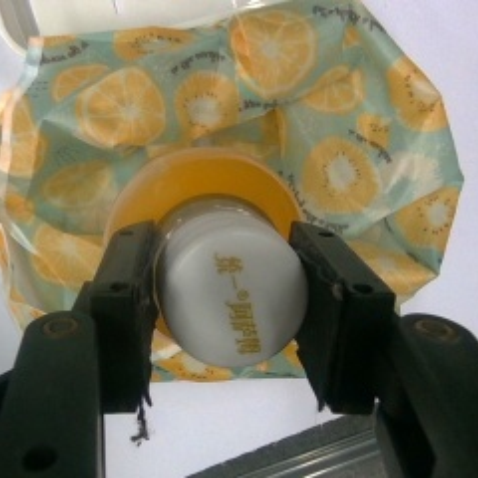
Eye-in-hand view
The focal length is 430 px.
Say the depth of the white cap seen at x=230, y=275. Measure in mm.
approximately 86 millimetres
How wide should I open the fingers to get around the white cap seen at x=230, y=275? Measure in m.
approximately 0.030 metres
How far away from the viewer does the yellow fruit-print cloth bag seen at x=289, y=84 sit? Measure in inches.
approximately 9.8 inches
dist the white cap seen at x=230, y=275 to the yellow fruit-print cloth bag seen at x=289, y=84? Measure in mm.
approximately 195 millimetres
